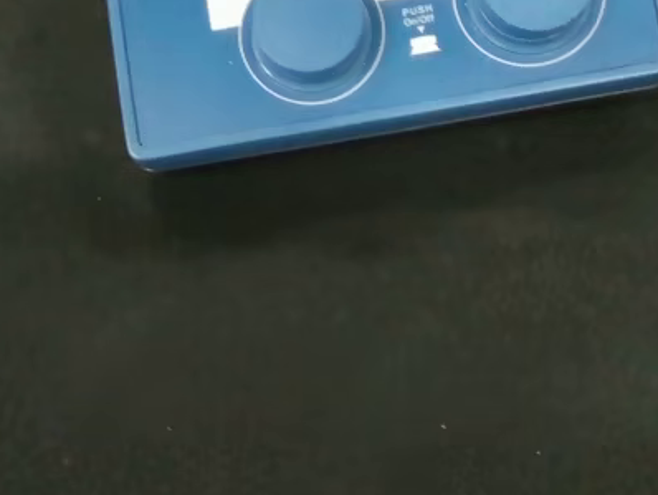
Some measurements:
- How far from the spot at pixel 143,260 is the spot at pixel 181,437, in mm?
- 61 mm
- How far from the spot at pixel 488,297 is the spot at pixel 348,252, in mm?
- 47 mm
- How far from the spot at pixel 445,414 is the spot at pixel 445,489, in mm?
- 22 mm
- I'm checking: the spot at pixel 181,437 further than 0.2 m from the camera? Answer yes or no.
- yes
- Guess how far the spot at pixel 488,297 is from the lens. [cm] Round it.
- 32 cm
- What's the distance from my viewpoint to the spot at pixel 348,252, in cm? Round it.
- 33 cm
